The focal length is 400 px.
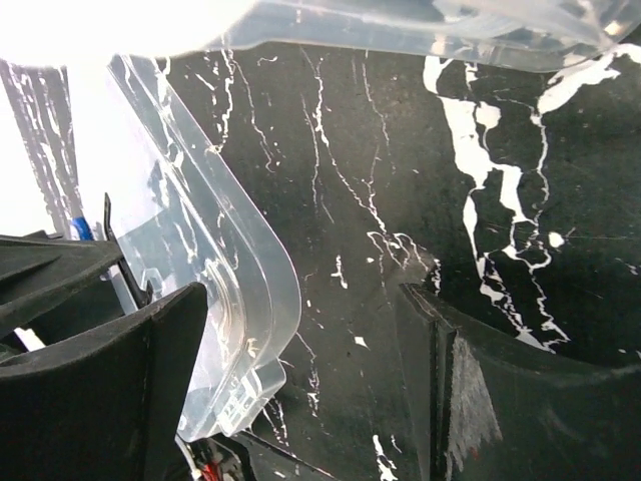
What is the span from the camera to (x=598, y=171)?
0.107 metres

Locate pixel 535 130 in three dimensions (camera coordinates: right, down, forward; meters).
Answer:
(0.062, -0.033, 0.114)

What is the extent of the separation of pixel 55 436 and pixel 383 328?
0.133m

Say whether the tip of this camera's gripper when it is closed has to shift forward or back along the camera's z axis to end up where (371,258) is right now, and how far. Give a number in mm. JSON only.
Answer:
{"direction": "forward", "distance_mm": 20}

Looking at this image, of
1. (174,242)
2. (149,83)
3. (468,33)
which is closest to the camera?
(468,33)

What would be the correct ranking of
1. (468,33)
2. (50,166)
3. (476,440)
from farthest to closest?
(50,166), (468,33), (476,440)

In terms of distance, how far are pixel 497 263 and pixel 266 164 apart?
0.117 metres

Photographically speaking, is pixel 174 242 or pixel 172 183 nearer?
pixel 172 183

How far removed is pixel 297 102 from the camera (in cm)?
17.3

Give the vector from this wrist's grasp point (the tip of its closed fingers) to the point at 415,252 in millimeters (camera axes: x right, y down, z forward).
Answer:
(45, -14, 4)

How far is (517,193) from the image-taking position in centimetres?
12.2

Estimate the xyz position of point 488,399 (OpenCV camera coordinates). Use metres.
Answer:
(0.031, 0.028, 0.071)

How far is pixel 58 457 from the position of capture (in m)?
0.064

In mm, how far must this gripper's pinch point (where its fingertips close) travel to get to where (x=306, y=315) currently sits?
63

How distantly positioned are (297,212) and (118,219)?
0.231m

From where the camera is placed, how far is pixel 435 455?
0.332ft

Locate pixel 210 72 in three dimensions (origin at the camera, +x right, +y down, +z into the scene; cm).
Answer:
(-5.8, -9.1, 20.7)

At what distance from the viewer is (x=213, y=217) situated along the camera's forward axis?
0.244 meters

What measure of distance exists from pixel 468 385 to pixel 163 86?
241 mm

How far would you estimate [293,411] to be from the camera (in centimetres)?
24.4

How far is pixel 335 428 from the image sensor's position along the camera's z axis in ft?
0.723

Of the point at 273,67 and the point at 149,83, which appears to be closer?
the point at 273,67

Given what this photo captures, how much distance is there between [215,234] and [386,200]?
0.131m

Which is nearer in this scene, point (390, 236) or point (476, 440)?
point (476, 440)

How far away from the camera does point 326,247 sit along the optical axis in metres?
0.185

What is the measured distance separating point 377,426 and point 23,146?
1.848 feet

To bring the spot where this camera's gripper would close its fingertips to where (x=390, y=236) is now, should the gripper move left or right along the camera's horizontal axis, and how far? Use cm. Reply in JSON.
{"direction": "right", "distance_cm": 3.6}
